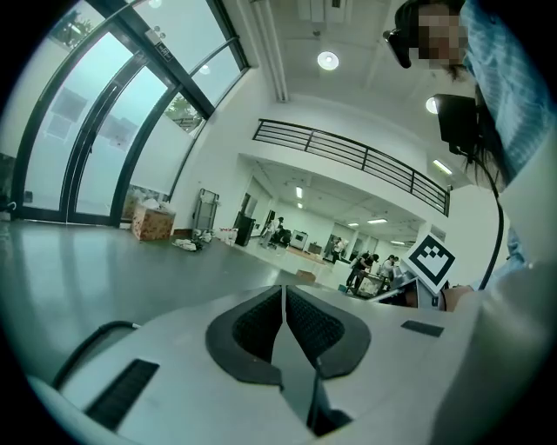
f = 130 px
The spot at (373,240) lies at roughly 5.9 m from the camera.
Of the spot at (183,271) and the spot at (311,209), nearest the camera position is the spot at (183,271).
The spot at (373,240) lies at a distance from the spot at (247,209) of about 6.3 m.
